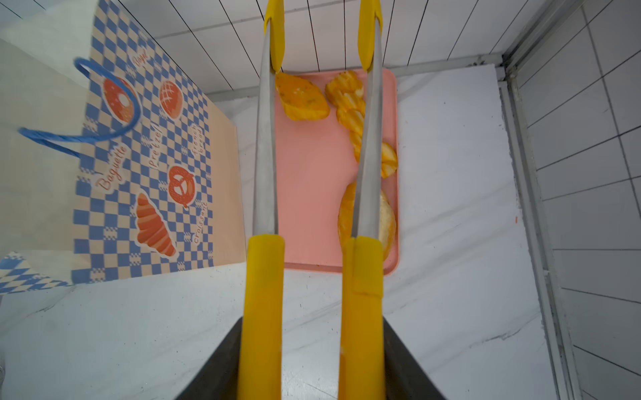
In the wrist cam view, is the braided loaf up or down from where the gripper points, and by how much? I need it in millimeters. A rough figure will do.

50 millimetres up.

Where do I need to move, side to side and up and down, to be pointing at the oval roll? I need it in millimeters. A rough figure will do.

23 millimetres to the left / 59 millimetres up.

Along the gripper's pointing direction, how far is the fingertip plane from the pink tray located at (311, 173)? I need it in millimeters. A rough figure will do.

358 millimetres.

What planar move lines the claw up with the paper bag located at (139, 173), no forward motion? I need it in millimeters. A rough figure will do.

197 millimetres to the left / 0 millimetres up.

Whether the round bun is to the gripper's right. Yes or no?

Yes.

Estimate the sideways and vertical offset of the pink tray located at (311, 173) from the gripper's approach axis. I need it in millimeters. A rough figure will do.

3 millimetres to the left / 66 millimetres down.

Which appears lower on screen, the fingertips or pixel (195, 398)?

Pixel (195, 398).

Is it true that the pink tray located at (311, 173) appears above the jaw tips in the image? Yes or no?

Yes.

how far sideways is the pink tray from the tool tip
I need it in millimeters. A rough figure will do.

3 millimetres to the left.

